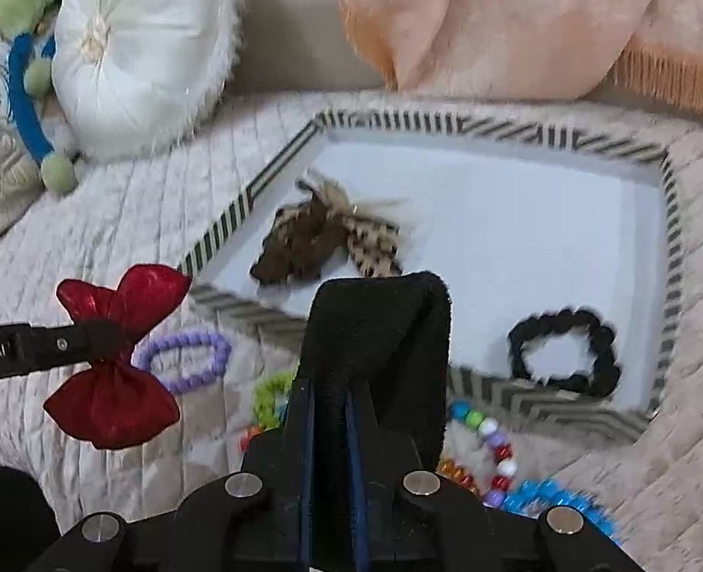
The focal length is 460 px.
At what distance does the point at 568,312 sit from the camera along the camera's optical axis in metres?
0.25

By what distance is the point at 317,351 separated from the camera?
0.14 meters

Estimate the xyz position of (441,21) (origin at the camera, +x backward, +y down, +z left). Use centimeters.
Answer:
(-41.5, -27.2, -9.8)

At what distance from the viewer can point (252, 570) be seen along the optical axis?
62mm

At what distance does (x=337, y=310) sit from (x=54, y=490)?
284 millimetres

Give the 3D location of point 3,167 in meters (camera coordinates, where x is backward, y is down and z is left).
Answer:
(-0.568, -0.191, 0.556)

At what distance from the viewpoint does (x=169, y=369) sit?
1.023 feet

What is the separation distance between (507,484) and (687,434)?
10.9 centimetres

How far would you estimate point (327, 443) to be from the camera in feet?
0.39

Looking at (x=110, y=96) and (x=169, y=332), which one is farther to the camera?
(x=110, y=96)

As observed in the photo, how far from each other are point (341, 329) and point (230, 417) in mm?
165

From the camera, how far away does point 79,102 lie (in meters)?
0.56

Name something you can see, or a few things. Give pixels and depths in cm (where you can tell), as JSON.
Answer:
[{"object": "black fuzzy band", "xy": [382, 315]}, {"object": "round white cushion", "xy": [142, 37], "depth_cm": 47.9}, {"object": "black scrunchie", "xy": [565, 352], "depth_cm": 24.6}]

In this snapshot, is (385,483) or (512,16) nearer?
(385,483)

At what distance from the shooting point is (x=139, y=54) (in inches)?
19.29

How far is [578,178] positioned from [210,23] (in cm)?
44.9

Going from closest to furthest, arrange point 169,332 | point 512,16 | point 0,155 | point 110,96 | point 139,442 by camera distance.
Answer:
point 139,442
point 169,332
point 512,16
point 110,96
point 0,155

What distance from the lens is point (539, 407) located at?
214mm
